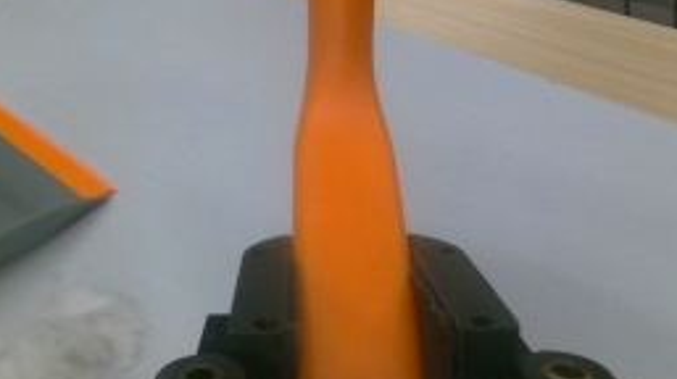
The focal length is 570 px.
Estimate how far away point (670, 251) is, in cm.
22.9
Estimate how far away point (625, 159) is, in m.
0.259
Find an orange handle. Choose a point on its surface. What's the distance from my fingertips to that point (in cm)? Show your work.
Where the fingertips would meet: at (342, 282), depth ~ 11.2 cm
Orange handle: at (349, 317), depth ~ 8.8 cm
Forward = object depth - fingertip depth = 8.8 - 11.2 = -2.4 cm
Right of the fingertips ~ -0.1 cm
Down from the fingertips ~ 0.4 cm
Straight-line distance = sqrt(forward**2 + right**2 + down**2) = sqrt((-2.4)**2 + (-0.1)**2 + 0.4**2) = 2.4 cm
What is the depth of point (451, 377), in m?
0.076
